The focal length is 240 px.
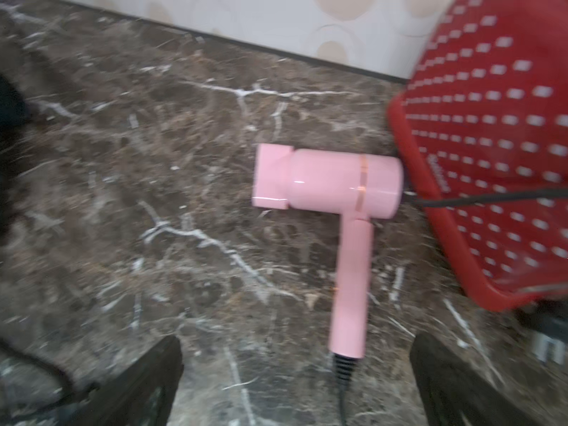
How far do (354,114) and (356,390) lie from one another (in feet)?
1.079

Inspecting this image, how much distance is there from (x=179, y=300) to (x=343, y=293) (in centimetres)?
17.6

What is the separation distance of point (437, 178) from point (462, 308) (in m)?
0.137

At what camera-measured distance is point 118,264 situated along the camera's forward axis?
0.924 ft

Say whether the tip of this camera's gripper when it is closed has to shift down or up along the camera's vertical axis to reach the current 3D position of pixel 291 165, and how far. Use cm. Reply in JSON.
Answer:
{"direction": "up", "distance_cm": 9.9}

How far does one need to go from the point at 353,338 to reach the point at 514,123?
208 mm

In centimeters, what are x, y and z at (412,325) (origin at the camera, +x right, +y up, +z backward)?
(13.8, -11.2, -24.8)

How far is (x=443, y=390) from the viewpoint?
2.96 inches

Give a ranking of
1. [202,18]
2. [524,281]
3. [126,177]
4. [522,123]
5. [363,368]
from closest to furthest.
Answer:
[522,123]
[524,281]
[363,368]
[126,177]
[202,18]

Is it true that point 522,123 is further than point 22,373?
No

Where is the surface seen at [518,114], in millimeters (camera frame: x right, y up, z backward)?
(173, 68, -166)

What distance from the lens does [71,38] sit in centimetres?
42.7

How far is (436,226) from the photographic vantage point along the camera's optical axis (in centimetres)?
26.8

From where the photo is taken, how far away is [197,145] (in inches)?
13.38

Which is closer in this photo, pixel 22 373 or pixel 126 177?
pixel 22 373

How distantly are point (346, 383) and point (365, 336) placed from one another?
0.049 metres

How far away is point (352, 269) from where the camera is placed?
23.6 cm

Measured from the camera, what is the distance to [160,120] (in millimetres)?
357

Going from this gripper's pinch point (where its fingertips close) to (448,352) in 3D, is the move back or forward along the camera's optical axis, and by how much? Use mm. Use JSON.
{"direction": "back", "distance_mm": 17}

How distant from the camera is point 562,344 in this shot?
211 mm

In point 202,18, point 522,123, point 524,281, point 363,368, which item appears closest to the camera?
point 522,123

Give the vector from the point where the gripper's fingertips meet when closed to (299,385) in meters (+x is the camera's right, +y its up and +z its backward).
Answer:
(0.010, -0.107, -0.138)

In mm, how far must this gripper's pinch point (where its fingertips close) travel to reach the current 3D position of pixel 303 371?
172

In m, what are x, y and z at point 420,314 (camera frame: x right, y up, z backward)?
(0.149, -0.103, -0.252)

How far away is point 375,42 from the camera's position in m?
0.382

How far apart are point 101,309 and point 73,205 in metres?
0.132

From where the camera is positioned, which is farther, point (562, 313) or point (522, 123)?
point (562, 313)
